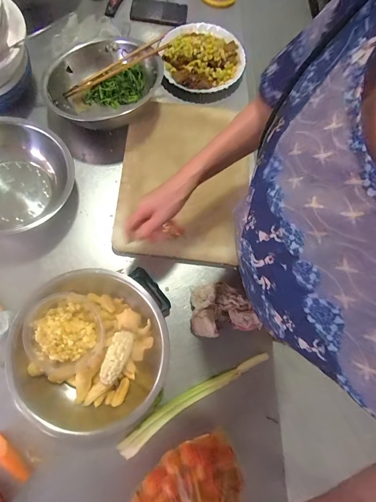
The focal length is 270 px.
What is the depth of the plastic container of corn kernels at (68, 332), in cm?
52.4
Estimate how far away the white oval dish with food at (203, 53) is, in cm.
71.3
